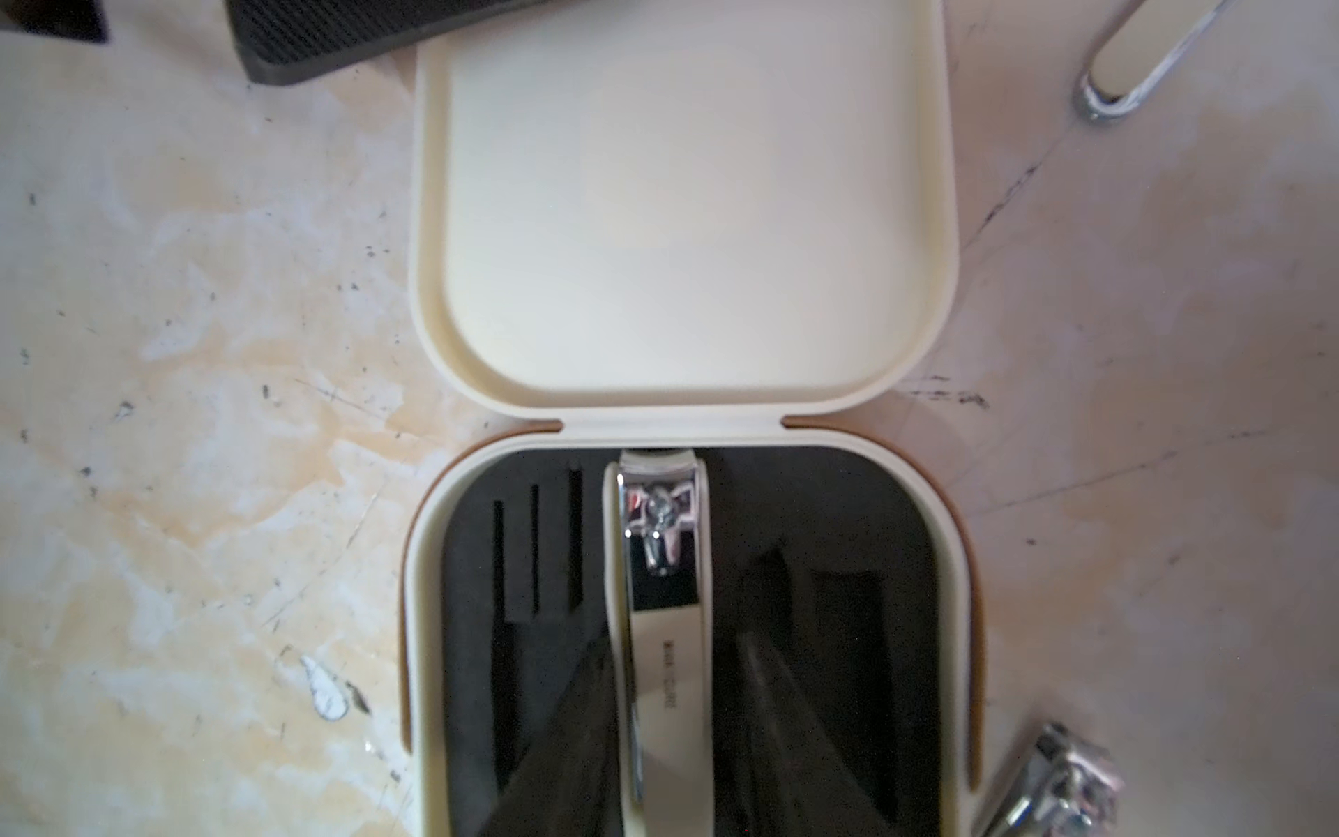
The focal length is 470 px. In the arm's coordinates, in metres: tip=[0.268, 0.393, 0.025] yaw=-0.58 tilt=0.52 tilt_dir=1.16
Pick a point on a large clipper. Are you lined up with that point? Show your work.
Large clipper: pixel (664, 690)
Where the gripper would land: (672, 681)
Error right in the picture ≈ -0.001 m
Error up in the picture ≈ 0.000 m
Picture right, in the arm's axes = (cos(yaw), sin(yaw)) = (cos(-0.58), sin(-0.58)) = (0.836, -0.548)
Picture up, in the arm's axes = (-sin(yaw), cos(yaw)) = (0.548, 0.836)
Move = error right × picture right + error up × picture up = -0.001 × (0.836, -0.548) + 0.000 × (0.548, 0.836) = (-0.001, 0.001) m
Target = tip + move = (0.268, 0.393) + (-0.001, 0.001) = (0.267, 0.394) m
Length of the move = √((-0.001)² + 0.001²) = 0.001 m
Lined up (within 0.02 m)? 0.001 < 0.02, so yes
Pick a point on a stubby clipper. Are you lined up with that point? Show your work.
Stubby clipper: pixel (1051, 790)
Where the gripper would land: (672, 681)
Error right in the picture ≈ 0.076 m
Error up in the picture ≈ -0.019 m
Picture right, in the arm's axes = (cos(yaw), sin(yaw)) = (cos(-0.58), sin(-0.58)) = (0.836, -0.548)
Picture up, in the arm's axes = (-sin(yaw), cos(yaw)) = (0.548, 0.836)
Move = error right × picture right + error up × picture up = 0.076 × (0.836, -0.548) + (-0.019) × (0.548, 0.836) = (0.053, -0.058) m
Target = tip + move = (0.268, 0.393) + (0.053, -0.058) = (0.321, 0.335) m
Length of the move = √(0.053² + (-0.058)²) = 0.079 m
Lined up (within 0.02 m)? 0.079 ≥ 0.02, so no
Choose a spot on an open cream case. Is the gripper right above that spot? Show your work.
Open cream case: pixel (428, 581)
Where the gripper would land: (672, 681)
Error right in the picture ≈ -0.055 m
Error up in the picture ≈ 0.017 m
Picture right, in the arm's axes = (cos(yaw), sin(yaw)) = (cos(-0.58), sin(-0.58)) = (0.836, -0.548)
Picture up, in the arm's axes = (-sin(yaw), cos(yaw)) = (0.548, 0.836)
Move = error right × picture right + error up × picture up = -0.055 × (0.836, -0.548) + 0.017 × (0.548, 0.836) = (-0.037, 0.044) m
Target = tip + move = (0.268, 0.393) + (-0.037, 0.044) = (0.231, 0.437) m
Length of the move = √((-0.037)² + 0.044²) = 0.057 m
Lined up (within 0.02 m)? 0.057 ≥ 0.02, so no
